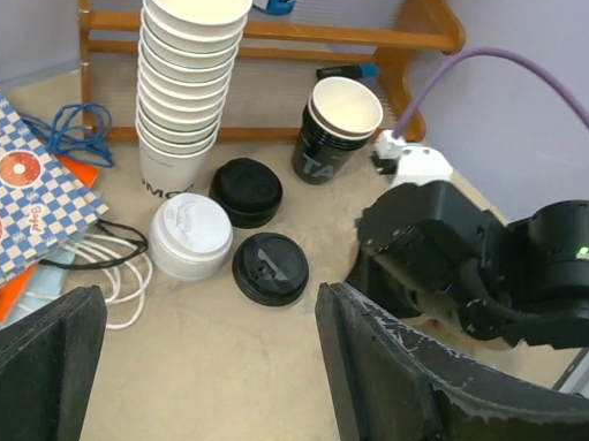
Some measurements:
sensor-to-spot at column 374, row 12 distance ... 30.5 inches.
depth to the spot at column 126, row 419 ... 18.0 inches.
pixel of the dark lidless cup ... column 337, row 127
